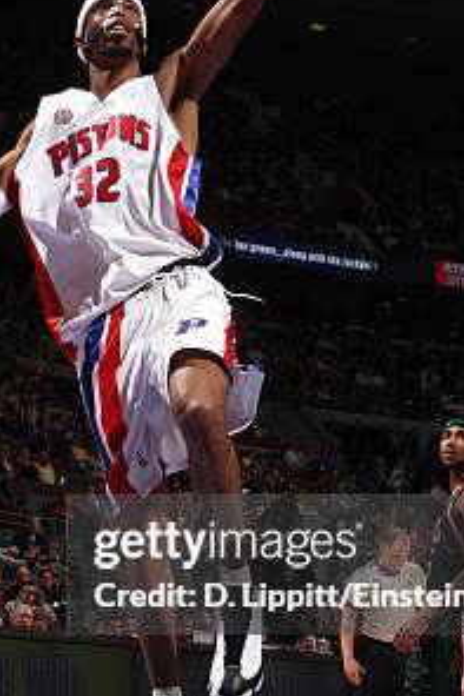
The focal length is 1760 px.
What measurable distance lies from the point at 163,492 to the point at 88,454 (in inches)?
721

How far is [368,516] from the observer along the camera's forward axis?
2614cm

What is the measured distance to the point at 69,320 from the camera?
214 inches

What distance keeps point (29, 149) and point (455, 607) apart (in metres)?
2.85

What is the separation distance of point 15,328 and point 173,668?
897 inches

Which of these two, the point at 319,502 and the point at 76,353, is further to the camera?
the point at 319,502

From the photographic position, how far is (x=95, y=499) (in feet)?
67.7

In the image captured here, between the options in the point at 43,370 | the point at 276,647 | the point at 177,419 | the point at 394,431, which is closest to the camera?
the point at 177,419

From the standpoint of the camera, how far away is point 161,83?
548cm

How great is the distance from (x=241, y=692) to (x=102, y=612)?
40.9ft

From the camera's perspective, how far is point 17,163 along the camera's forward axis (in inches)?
219

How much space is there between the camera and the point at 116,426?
522 cm

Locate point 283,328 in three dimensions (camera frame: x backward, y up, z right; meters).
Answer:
(-33.76, 0.38, 0.99)

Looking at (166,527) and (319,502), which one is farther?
(319,502)

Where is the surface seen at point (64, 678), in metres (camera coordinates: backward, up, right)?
(-15.78, -2.97, -1.50)

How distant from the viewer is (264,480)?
25.5 meters

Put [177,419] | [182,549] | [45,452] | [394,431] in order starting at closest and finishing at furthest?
[177,419] < [182,549] < [45,452] < [394,431]

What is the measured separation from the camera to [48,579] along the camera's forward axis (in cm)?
1795

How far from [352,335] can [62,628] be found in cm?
1839

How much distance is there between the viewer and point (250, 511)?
833 inches

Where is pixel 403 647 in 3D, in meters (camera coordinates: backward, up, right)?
(-7.35, -1.25, 0.71)

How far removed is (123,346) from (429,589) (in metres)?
2.83

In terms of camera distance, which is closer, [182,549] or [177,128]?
[177,128]
